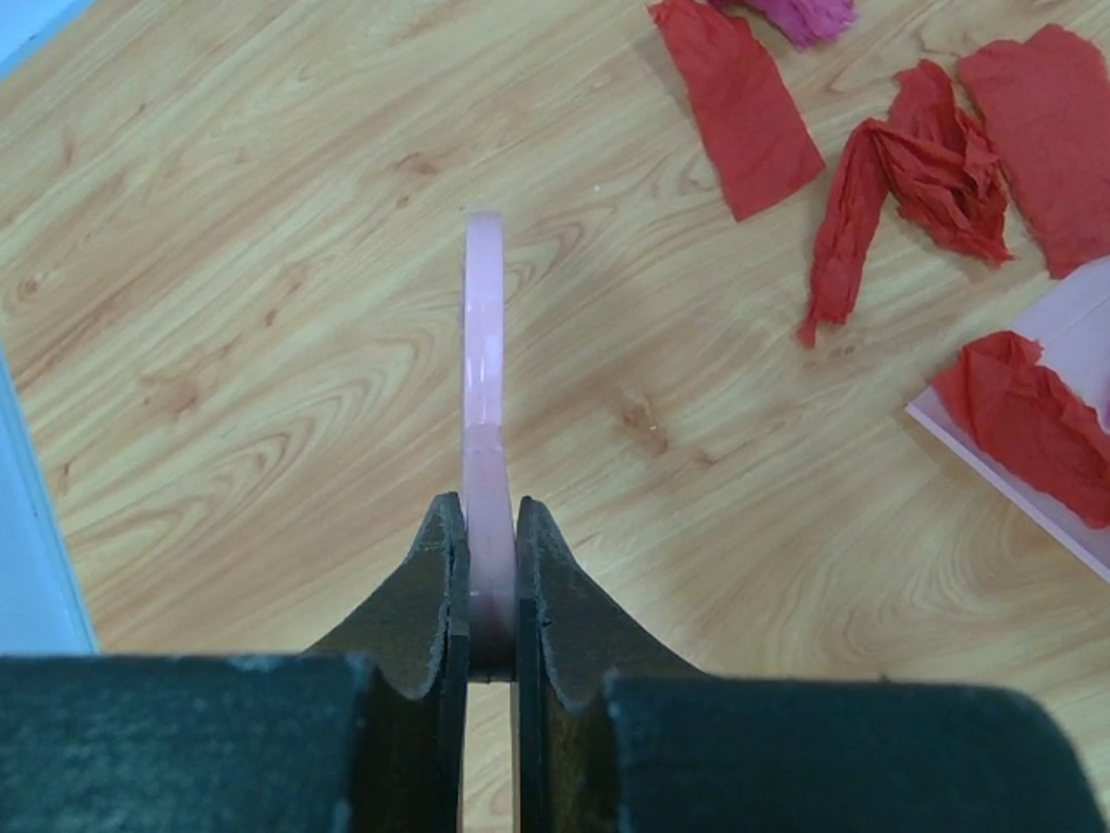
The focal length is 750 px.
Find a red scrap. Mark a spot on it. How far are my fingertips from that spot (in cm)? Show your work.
Where the fingertips would meet: at (495, 512), depth ≈ 14.9 cm
Red scrap: at (762, 151), depth ≈ 33.8 cm
Ahead = object depth - fingertip depth = 33.8 - 14.9 = 18.9 cm
Right of the fingertips ≈ 11.9 cm
Down from the fingertips ≈ -14.0 cm
Total distance = √(ahead² + right² + down²) = √(18.9² + 11.9² + (-14.0)²) = 26.4 cm
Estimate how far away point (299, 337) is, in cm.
40.2
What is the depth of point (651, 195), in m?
0.352
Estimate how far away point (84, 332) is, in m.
0.449
